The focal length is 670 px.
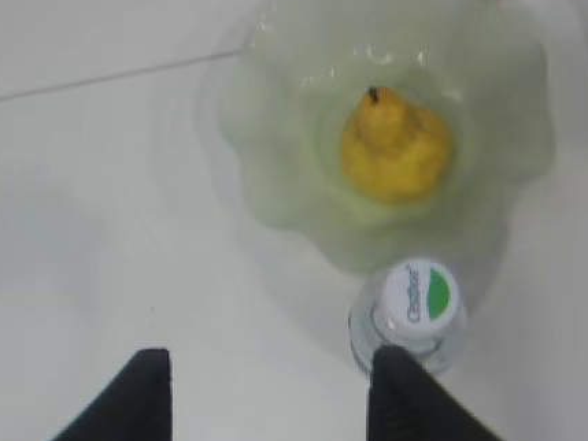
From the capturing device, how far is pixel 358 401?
0.448m

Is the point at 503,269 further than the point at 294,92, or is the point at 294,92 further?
the point at 294,92

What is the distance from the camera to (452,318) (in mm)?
289

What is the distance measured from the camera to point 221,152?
0.511 meters

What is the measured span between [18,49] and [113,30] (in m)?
0.082

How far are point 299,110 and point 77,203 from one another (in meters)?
0.184

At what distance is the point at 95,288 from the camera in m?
0.489

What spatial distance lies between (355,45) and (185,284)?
0.715 feet

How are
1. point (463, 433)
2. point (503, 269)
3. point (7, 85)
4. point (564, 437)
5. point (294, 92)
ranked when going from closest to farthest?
point (463, 433) < point (564, 437) < point (503, 269) < point (294, 92) < point (7, 85)

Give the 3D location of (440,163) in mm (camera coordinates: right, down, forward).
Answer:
(95, -37, 445)

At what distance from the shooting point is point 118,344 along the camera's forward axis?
1.558 ft

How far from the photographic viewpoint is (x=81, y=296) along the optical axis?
0.488 m

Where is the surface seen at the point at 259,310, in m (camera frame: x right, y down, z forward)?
(-0.024, 0.063, 0.473)

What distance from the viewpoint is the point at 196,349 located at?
0.469 meters

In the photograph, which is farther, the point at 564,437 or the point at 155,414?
the point at 564,437

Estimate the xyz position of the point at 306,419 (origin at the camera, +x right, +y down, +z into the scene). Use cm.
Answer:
(0.8, 13.2, 44.8)

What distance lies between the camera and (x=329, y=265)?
1.568 ft

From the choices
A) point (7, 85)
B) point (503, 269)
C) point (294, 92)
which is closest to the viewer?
point (503, 269)

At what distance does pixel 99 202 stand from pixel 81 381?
13.4 centimetres

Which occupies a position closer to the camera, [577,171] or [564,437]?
[564,437]

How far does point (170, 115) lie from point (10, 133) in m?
0.132

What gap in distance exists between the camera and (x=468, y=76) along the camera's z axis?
1.610 feet

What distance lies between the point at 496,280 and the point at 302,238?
135mm
